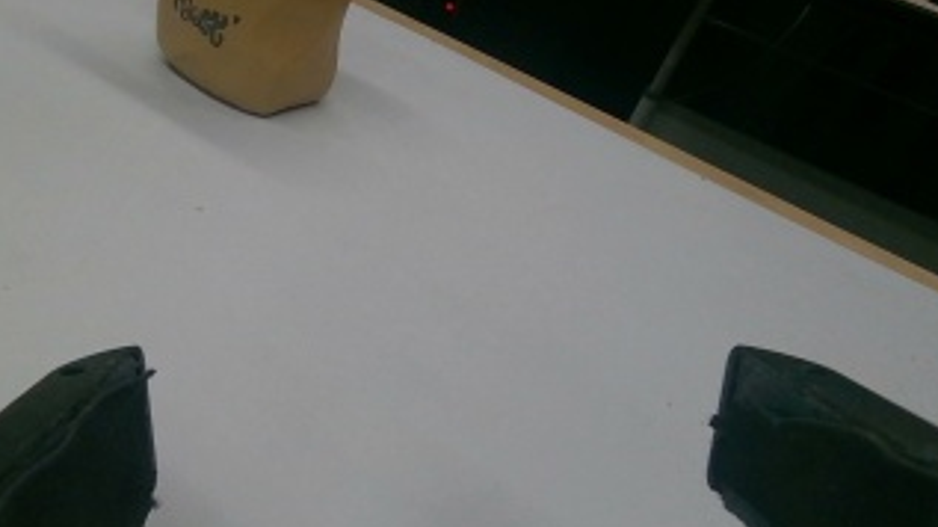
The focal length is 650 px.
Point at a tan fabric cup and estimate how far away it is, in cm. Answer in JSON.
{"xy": [258, 31], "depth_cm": 26.6}
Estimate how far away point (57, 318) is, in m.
0.174
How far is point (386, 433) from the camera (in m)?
0.175
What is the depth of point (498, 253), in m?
0.260
